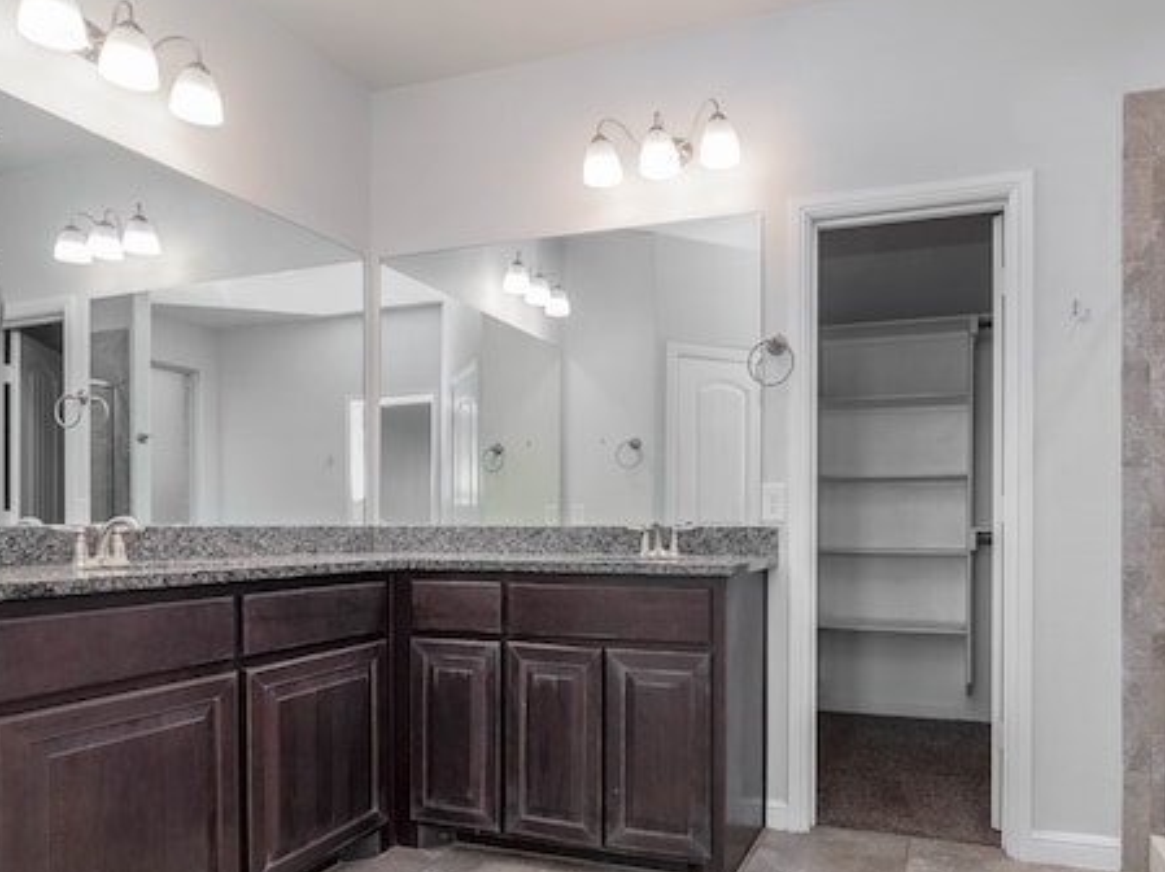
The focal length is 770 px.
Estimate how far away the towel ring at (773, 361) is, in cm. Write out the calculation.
Edge pixels: (772, 334), (772, 388)
Physical span ~ 17.9 cm
Span in pixels = 388 - 334 = 54 px
Distance = focal length * physical span / span in pixels = 770 * 17.9 / 54 = 255.2 cm
